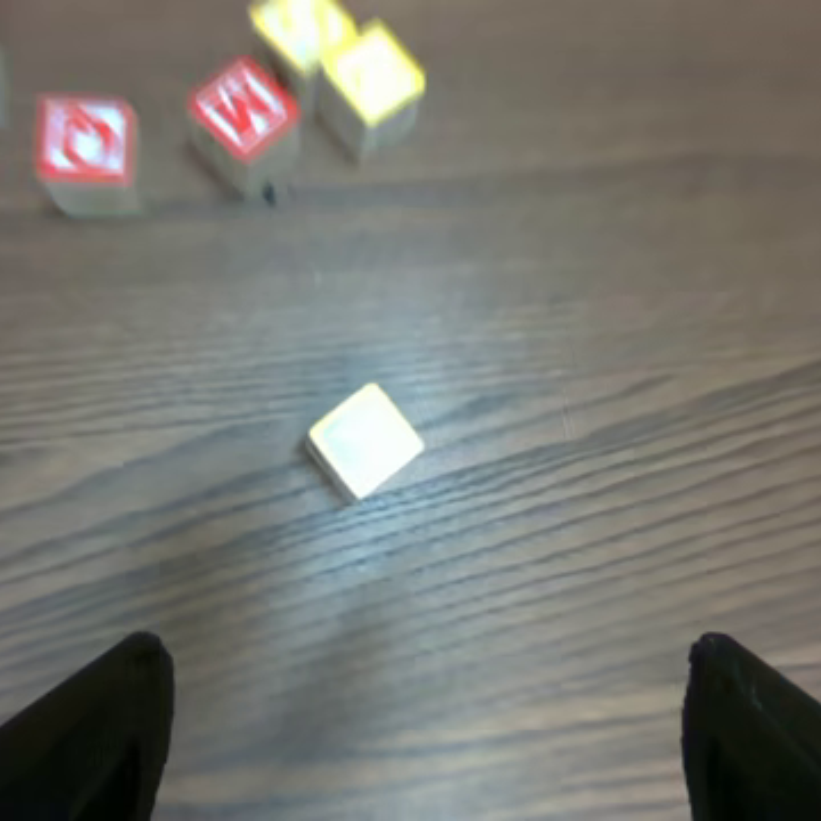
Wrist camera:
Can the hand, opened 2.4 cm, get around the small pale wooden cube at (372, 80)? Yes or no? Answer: No.
